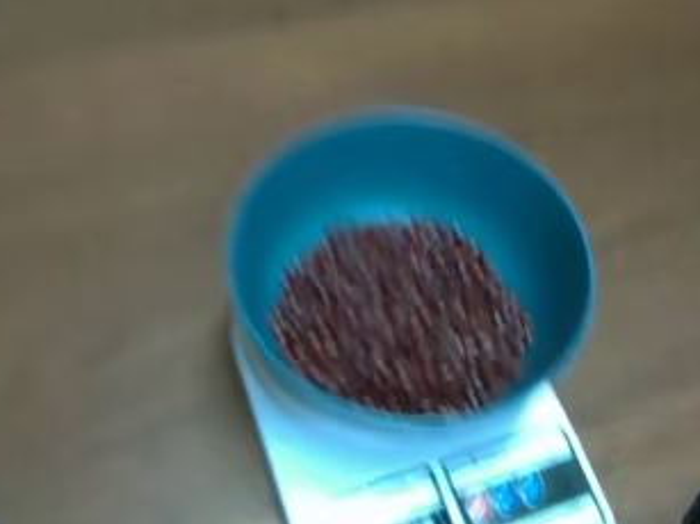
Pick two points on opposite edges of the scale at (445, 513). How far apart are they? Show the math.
Real span ≈ 15.2 cm
Opposite edges: (278, 493), (558, 403)
Span in pixels = √((558 − 278)² + (493 − 403)²) = 294 px
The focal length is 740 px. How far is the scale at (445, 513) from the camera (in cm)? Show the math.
Distance from the camera = focal length × real span / span in pixels = 740 × 15.2 / 294 = 38.3 cm
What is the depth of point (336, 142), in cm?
38.0
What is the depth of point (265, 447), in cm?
36.6
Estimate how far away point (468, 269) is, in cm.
39.6
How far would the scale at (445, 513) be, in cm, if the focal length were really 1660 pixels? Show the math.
Distance from the camera = focal length × real span / span in pixels = 1660 × 15.2 / 294 = 85.8 cm
